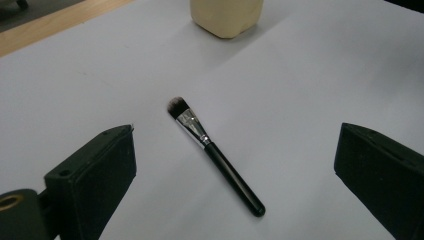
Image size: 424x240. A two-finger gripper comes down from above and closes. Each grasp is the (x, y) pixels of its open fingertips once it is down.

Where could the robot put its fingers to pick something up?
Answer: [[204, 178], [227, 138]]

